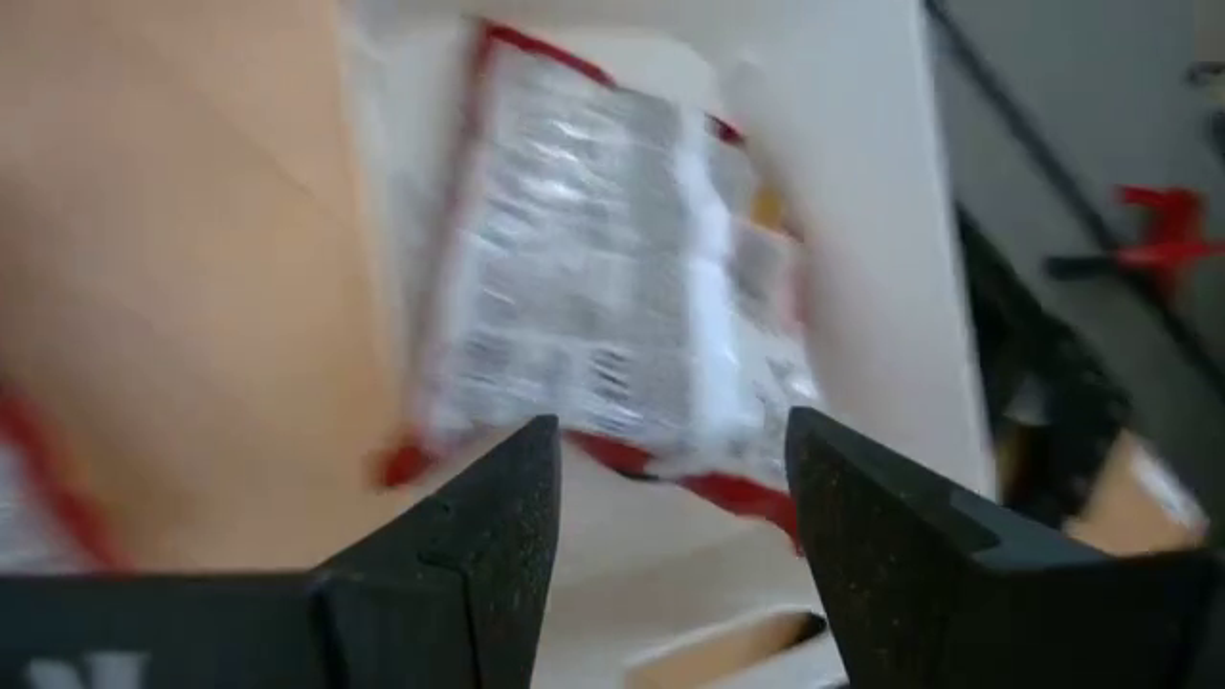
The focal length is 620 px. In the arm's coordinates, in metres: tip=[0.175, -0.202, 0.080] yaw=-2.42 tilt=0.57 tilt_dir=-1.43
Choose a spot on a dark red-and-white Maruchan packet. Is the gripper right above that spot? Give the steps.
Dark red-and-white Maruchan packet: at (615, 309)
Spot straight below the gripper: (595, 437)
Offset right in the picture ≈ 0.007 m
Offset up in the picture ≈ 0.032 m
Picture right, in the arm's axes = (cos(yaw), sin(yaw)) = (cos(-2.42), sin(-2.42)) = (-0.751, -0.661)
Picture up, in the arm's axes = (-sin(yaw), cos(yaw)) = (0.661, -0.751)
Move = offset right × picture right + offset up × picture up = 0.007 × (-0.751, -0.661) + 0.032 × (0.661, -0.751) = (0.016, -0.029) m
New position = tip + move = (0.175, -0.202) + (0.016, -0.029) = (0.191, -0.231) m
Distance to move = √(0.016² + (-0.029)²) = 0.033 m
Lined up (within 0.02 m)? 0.033 ≥ 0.02, so no
